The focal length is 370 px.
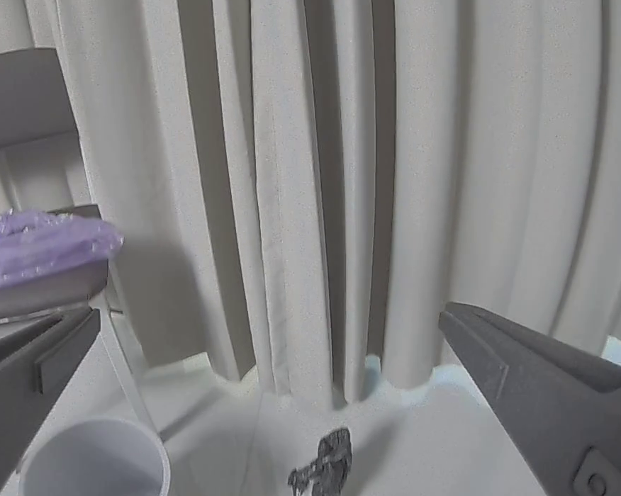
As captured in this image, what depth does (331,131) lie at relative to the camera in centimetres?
54.1

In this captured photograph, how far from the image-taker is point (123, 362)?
24.07 inches

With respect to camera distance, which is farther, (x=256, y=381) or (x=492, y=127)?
(x=256, y=381)

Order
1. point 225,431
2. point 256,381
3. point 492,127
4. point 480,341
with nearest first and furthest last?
point 480,341, point 492,127, point 225,431, point 256,381

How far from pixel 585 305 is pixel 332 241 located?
1.792 ft

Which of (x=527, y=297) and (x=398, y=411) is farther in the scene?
(x=398, y=411)

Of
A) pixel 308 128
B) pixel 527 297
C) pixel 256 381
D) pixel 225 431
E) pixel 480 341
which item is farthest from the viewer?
pixel 256 381

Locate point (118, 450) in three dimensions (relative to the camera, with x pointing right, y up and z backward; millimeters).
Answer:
(-311, -368, -575)

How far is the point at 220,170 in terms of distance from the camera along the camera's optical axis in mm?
606

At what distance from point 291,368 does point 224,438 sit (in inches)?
8.43

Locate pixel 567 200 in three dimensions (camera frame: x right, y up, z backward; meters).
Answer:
(0.431, 0.052, -0.557)

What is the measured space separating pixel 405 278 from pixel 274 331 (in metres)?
0.268

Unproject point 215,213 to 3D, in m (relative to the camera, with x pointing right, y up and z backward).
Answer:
(-0.168, 0.057, -0.640)

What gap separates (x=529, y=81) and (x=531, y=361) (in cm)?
59.2

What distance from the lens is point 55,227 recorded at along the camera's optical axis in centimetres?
53.2

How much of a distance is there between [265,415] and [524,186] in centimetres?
69.9

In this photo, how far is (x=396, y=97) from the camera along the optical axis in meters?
0.539

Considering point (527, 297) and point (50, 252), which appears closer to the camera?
point (50, 252)

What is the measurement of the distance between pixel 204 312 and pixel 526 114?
2.361 ft

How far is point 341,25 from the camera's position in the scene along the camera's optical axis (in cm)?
43.8

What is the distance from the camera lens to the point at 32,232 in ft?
1.663

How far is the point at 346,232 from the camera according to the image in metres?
0.612

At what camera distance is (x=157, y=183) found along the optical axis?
26.80 inches
